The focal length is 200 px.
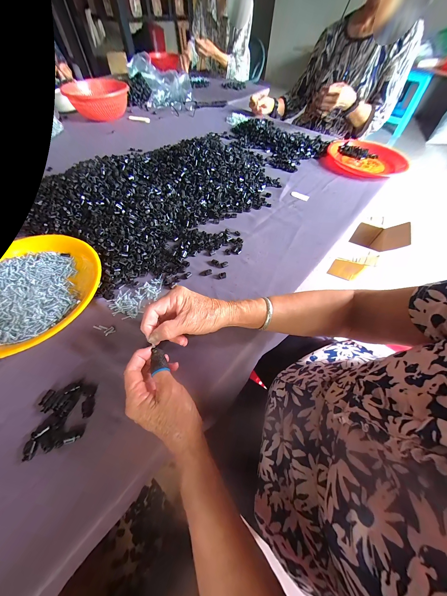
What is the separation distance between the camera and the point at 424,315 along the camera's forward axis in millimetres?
223

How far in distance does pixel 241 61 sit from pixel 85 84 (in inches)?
35.45

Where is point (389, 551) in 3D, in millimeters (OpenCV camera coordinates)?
(113, 172, 135)

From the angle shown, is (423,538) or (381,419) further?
(381,419)

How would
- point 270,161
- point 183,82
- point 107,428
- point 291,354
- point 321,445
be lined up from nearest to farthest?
point 321,445 → point 107,428 → point 291,354 → point 270,161 → point 183,82

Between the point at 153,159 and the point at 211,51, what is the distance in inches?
42.26

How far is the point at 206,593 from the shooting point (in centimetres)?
17.6

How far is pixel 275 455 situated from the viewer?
11.44 inches

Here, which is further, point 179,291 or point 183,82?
point 183,82

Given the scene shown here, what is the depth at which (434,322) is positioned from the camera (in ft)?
0.706

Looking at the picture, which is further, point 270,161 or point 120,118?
point 120,118

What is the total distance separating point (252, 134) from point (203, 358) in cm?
85.0

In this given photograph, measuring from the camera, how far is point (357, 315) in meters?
0.303

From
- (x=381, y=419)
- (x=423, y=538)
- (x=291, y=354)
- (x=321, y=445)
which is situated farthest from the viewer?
(x=291, y=354)

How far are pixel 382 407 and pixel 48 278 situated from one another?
20.44 inches

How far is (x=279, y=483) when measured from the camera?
0.273 metres

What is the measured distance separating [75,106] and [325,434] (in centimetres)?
130.1

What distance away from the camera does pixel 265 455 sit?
29.1cm

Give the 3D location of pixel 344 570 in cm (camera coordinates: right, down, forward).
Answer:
(9.8, 21.9, 16.0)

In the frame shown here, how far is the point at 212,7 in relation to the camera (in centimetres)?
103.0

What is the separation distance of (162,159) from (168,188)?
11.0 centimetres

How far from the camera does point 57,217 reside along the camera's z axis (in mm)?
447

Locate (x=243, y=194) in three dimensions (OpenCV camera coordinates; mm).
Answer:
(54, -280, 539)
